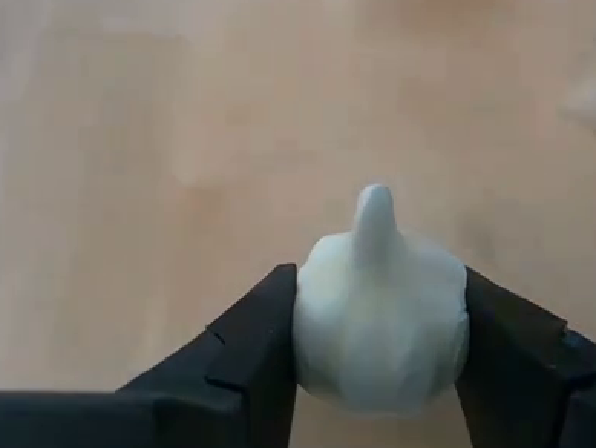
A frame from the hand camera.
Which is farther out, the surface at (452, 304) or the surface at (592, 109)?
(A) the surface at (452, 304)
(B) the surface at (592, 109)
(B)
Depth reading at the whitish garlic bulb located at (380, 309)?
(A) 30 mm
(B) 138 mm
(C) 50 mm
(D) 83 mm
(D)
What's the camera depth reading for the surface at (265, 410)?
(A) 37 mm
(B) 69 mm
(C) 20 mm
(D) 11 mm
(B)
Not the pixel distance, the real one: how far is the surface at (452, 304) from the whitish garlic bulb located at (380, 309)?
14 mm.
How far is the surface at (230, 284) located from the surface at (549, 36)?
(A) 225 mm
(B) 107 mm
(B)
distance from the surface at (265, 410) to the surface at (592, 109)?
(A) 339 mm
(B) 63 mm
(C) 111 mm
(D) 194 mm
(C)
